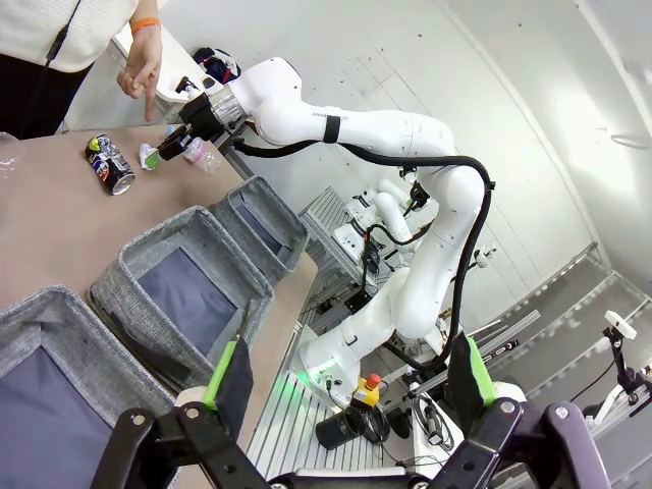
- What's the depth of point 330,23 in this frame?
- about 3.105 m
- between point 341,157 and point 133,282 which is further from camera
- point 341,157
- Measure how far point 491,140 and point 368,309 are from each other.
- about 2.953 m
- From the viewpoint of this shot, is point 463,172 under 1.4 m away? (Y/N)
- Y
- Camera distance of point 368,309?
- about 0.961 m
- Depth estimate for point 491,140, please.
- about 3.224 m
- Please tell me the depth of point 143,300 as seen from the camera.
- about 0.391 m
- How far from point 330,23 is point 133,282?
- about 3.525 m
